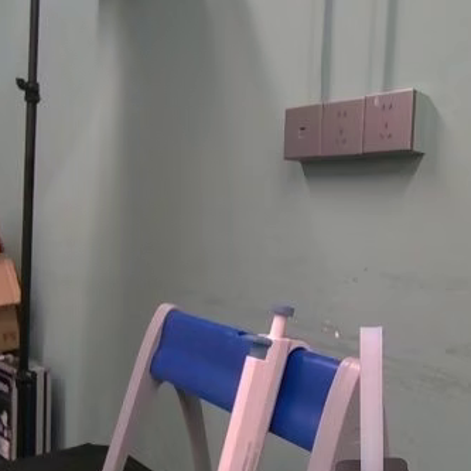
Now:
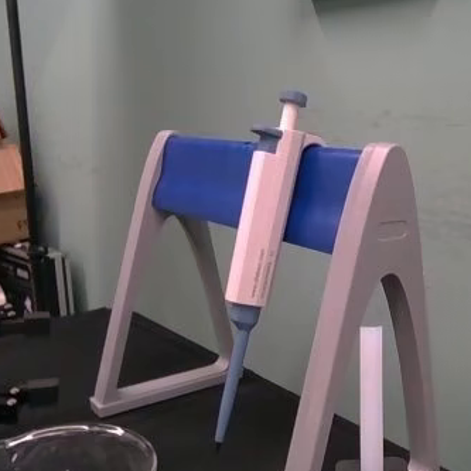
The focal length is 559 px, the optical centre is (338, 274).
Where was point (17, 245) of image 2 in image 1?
[0, 357]
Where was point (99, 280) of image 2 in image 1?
[80, 398]
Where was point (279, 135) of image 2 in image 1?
[269, 343]
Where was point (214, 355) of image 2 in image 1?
out of view
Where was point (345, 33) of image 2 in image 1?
[330, 197]
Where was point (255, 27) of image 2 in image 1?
[249, 182]
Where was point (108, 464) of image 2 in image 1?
out of view
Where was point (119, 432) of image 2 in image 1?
out of view
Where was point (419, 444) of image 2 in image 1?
out of view
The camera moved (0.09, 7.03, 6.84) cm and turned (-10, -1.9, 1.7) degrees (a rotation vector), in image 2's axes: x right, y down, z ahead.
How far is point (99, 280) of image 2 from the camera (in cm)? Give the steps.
In image 1: (80, 398)
Lens distortion: small
With the camera's turn undone = (80, 398) rotated by (10, 1.9, -1.7) degrees = (110, 304)
Shift in y = 304 - 280 = 24 px
Pixels from centre = 304 - 274 = 30 px
Depth = (focal length * move down - pixels from centre * move ahead) / shift = (559 * 7.03 - 30 * 6.84) / 24 = (3929.77 - 205.2) / 24 = 3724.57 / 24 = 155.2 cm
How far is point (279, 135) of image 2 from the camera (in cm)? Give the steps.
In image 1: (269, 343)
Lens distortion: small
With the camera's turn undone = (269, 343) rotated by (10, 1.9, -1.7) degrees = (289, 247)
Shift in y = 247 - 135 = 112 px
Pixels from centre = 247 - 274 = -27 px
Depth = (focal length * move down - pixels from centre * move ahead) / shift = (559 * 7.03 - (-27) * 6.84) / 112 = (3929.77 - (-184.68)) / 112 = 4114.45 / 112 = 36.7 cm
